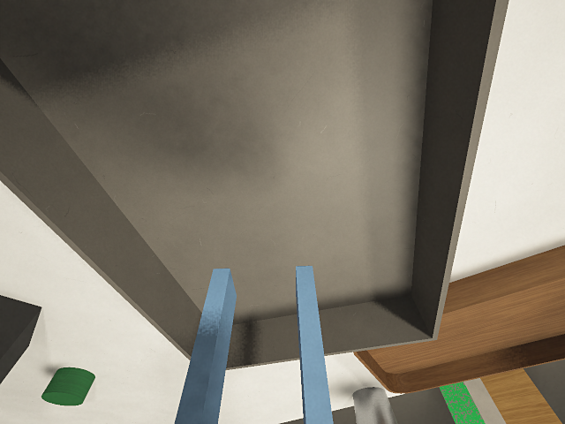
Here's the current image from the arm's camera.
Which object has the greater depth, the spot at 136,384 or the tray near 253,155?
The spot at 136,384, I'd say.

What's the distance to the cylinder near 69,387 from the camera position? Measure in centimetres.
Roughly 28.0 cm from the viewpoint.

between the spot at 126,238 and the spot at 259,80 which is further from camera
The farther one is the spot at 126,238.

Depth-wise, the spot at 356,195 or the spot at 362,391: which comes first?
The spot at 356,195, I think.

How far do you reckon the tray near 253,155 is from the cylinder near 69,387? Measure in centimetres.
Looks like 33.8 cm.

From the camera's point of view, is the spot at 463,236 more than 40 cm away?
no

Does the spot at 323,267 fall at a range of less than 36 cm from the camera?
yes

